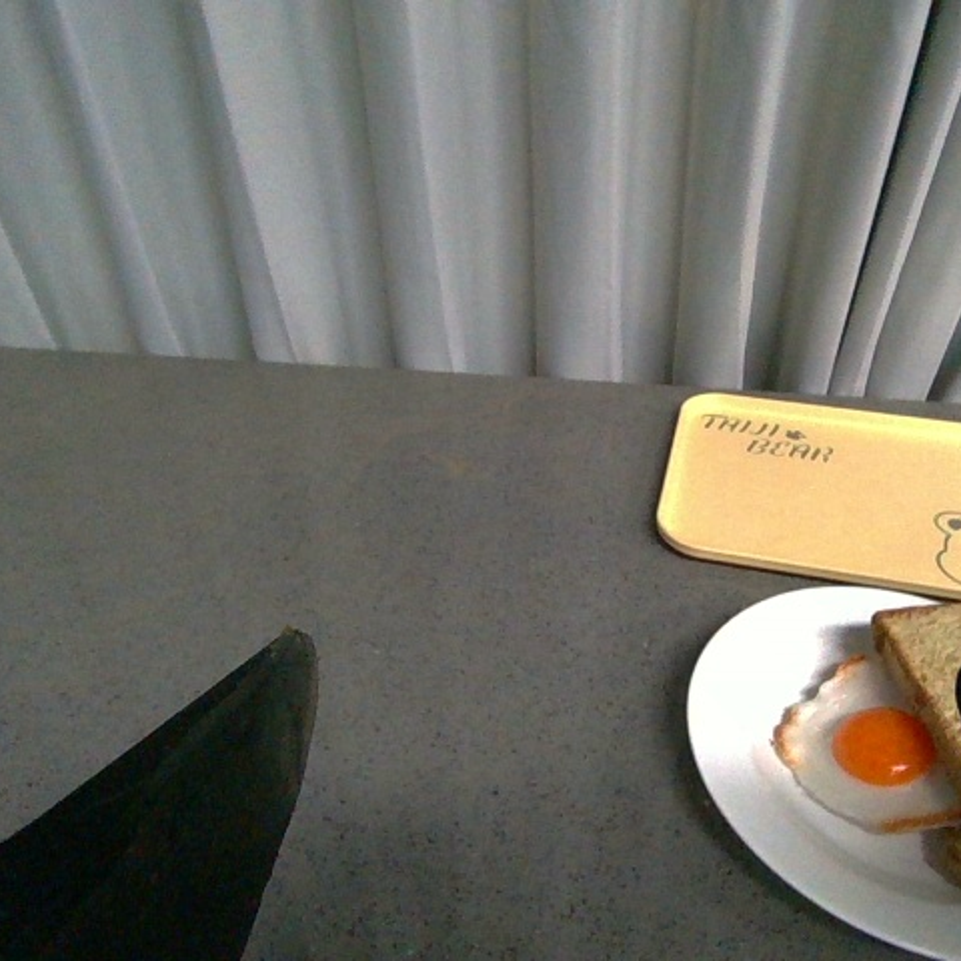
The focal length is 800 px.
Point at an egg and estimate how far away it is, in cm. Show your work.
Location: (851, 741)
Endpoints: (817, 690), (913, 830)
Apparent size = sqrt((913 - 817)^2 + (830 - 690)^2) = 170 px
Physical size: about 7.9 cm
Depth = focal length * physical size / apparent size = 800 * 7.9 / 170 = 37.2 cm
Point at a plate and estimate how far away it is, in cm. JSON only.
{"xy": [771, 655], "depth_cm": 41.8}
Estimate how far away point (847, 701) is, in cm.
39.1
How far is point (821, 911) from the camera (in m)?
0.318
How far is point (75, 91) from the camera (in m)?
0.619
